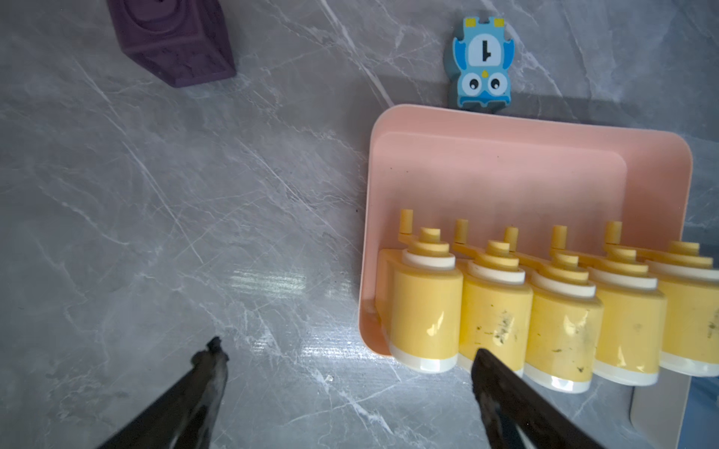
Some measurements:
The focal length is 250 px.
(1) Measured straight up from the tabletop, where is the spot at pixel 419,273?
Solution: Around 82 mm
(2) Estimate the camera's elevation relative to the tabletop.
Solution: Around 233 mm
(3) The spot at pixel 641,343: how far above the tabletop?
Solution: Around 86 mm
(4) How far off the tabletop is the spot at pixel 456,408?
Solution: Around 0 mm
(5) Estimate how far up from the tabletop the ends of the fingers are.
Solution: Around 142 mm
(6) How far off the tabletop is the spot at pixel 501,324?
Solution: Around 87 mm
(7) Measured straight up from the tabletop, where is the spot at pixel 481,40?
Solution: Around 19 mm
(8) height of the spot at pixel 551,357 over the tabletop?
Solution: Around 82 mm
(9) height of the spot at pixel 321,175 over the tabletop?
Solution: Around 0 mm
